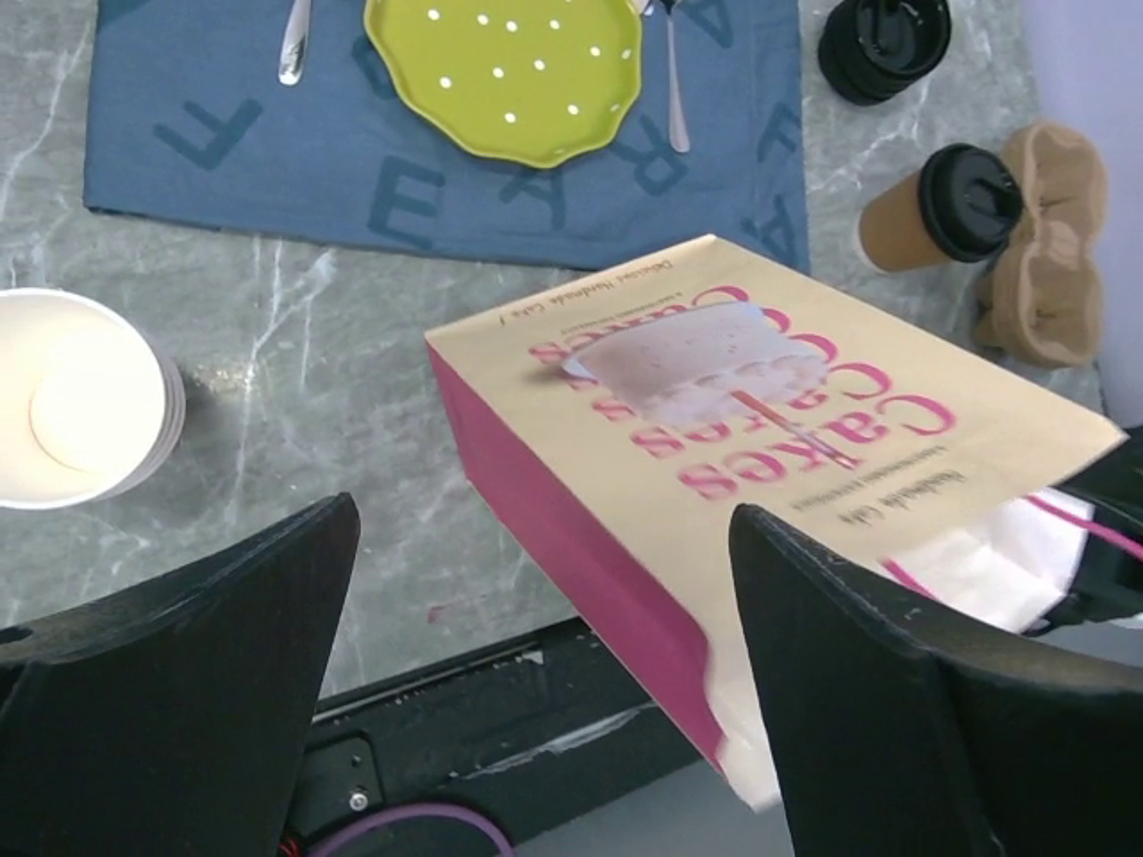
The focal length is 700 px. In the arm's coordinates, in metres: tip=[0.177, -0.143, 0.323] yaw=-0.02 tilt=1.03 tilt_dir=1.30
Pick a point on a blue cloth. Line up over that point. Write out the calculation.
Blue cloth: at (200, 141)
Where the gripper would land: (371, 505)
Gap right in the image ≈ -0.110 m
Gap up in the image ≈ 0.214 m
Image right, in the arm's axes = (cos(yaw), sin(yaw)) = (cos(-0.02), sin(-0.02)) = (1.000, -0.020)
Image up, in the arm's axes = (-sin(yaw), cos(yaw)) = (0.020, 1.000)
Move = gap right × image right + gap up × image up = -0.110 × (1.000, -0.020) + 0.214 × (0.020, 1.000) = (-0.106, 0.216) m
Target = tip + move = (0.177, -0.143) + (-0.106, 0.216) = (0.071, 0.073) m
Distance to move = √((-0.106)² + 0.216²) = 0.241 m
Lined up before the move (within 0.02 m)? 0.241 ≥ 0.02, so no
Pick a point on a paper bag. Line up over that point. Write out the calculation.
Paper bag: at (681, 384)
Where the gripper would land: (371, 505)
Gap right in the image ≈ 0.121 m
Gap up in the image ≈ 0.059 m
Image right, in the arm's axes = (cos(yaw), sin(yaw)) = (cos(-0.02), sin(-0.02)) = (1.000, -0.020)
Image up, in the arm's axes = (-sin(yaw), cos(yaw)) = (0.020, 1.000)
Move = gap right × image right + gap up × image up = 0.121 × (1.000, -0.020) + 0.059 × (0.020, 1.000) = (0.122, 0.057) m
Target = tip + move = (0.177, -0.143) + (0.122, 0.057) = (0.299, -0.086) m
Distance to move = √(0.122² + 0.057²) = 0.135 m
Lined up before the move (within 0.02 m)? 0.135 ≥ 0.02, so no
